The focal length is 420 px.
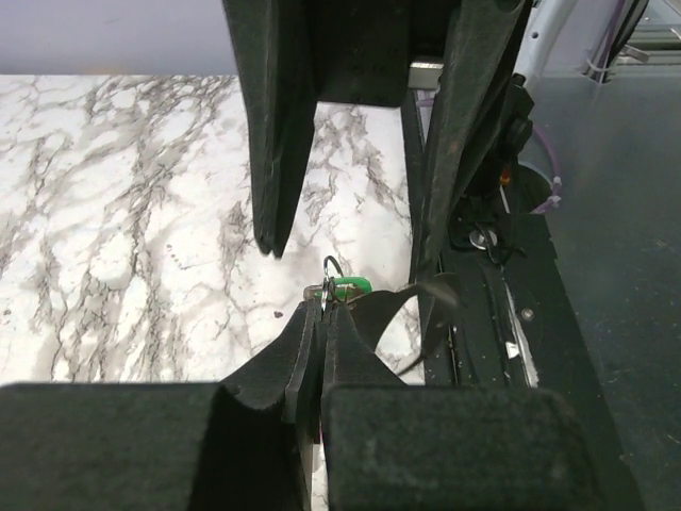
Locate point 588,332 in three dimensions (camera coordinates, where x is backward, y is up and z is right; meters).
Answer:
(-0.397, -0.069, 0.235)

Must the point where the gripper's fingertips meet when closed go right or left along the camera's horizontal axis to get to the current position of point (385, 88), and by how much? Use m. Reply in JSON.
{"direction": "right", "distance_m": 0.024}

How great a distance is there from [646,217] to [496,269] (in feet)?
0.681

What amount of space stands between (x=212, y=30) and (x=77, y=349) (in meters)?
0.525

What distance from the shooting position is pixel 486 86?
0.114 m

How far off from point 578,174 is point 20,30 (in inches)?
34.71

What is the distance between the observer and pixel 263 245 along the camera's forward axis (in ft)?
0.456

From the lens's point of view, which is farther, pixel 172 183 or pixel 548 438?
pixel 172 183

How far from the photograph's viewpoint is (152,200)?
1.681 feet

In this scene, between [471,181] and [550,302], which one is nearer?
[550,302]

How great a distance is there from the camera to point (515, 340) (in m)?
0.395

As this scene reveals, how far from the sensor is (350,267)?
44.8 cm

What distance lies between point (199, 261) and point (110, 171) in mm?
212

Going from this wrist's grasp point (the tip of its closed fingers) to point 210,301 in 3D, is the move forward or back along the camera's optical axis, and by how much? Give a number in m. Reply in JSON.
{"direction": "forward", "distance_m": 0.274}

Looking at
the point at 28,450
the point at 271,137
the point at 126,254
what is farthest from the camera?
the point at 126,254

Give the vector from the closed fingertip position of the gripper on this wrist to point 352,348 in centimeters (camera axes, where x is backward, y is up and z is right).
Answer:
(5.0, -0.2, 0.9)

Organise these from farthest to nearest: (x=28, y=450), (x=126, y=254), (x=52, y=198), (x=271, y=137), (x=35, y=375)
(x=52, y=198) → (x=126, y=254) → (x=35, y=375) → (x=271, y=137) → (x=28, y=450)

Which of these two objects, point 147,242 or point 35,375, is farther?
point 147,242

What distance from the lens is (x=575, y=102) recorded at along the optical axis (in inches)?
24.78

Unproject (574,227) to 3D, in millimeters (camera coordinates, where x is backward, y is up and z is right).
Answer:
(-479, 39, 266)

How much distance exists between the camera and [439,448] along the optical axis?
0.102 feet

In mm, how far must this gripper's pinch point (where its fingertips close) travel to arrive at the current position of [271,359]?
58

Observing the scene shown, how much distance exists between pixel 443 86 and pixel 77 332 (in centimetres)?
42.3

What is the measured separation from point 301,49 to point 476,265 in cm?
35.3

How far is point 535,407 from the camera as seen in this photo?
33mm

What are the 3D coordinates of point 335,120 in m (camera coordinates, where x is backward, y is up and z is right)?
(-0.608, 0.204, -0.012)

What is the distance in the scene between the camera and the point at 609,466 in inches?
12.86
